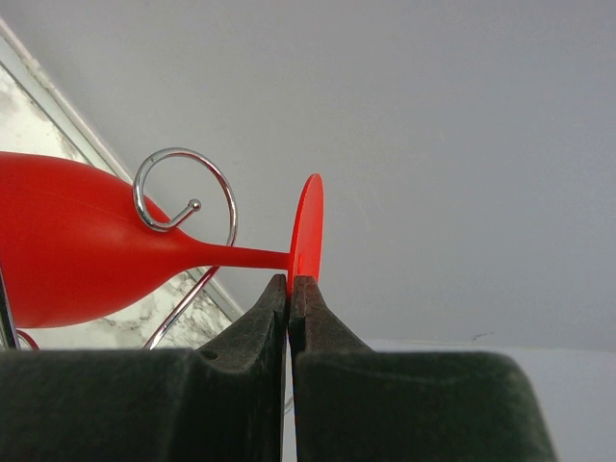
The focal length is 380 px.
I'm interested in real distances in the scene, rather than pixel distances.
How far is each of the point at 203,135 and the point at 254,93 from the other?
9.2 cm

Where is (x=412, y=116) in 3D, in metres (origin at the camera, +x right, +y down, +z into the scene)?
(0.097, -0.109, 0.355)

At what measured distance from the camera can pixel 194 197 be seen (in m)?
0.521

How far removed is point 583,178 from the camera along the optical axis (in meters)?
0.349

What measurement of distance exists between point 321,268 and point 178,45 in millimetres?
334

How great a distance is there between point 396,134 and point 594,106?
0.530ft

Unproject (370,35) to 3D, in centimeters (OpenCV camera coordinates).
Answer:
(5.1, -16.6, 31.5)

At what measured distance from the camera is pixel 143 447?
29mm

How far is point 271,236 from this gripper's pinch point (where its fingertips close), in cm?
39.0

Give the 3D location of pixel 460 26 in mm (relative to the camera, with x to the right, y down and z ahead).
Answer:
(117, -161, 292)

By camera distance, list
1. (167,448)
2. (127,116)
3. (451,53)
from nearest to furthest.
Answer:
1. (167,448)
2. (451,53)
3. (127,116)

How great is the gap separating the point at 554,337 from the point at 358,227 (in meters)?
0.318

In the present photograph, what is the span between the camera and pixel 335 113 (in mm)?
374

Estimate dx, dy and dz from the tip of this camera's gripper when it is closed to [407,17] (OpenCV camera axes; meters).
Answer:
(0.085, -0.189, 0.149)

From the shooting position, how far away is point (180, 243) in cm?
15.5

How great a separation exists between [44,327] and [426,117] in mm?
328

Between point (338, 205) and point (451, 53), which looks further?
point (338, 205)

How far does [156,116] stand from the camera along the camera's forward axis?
439 mm

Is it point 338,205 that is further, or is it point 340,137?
point 338,205

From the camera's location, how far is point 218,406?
1.52 inches

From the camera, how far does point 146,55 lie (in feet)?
1.266

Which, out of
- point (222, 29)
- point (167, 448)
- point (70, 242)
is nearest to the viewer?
point (167, 448)

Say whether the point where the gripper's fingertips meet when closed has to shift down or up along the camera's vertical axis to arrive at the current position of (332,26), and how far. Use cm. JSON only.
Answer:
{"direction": "up", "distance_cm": 19.3}

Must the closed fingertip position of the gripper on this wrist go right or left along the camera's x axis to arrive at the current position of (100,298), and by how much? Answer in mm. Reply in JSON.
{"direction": "left", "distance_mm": 77}

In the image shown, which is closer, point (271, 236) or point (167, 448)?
point (167, 448)

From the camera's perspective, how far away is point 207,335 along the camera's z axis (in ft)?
2.041

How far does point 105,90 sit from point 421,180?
0.371 meters
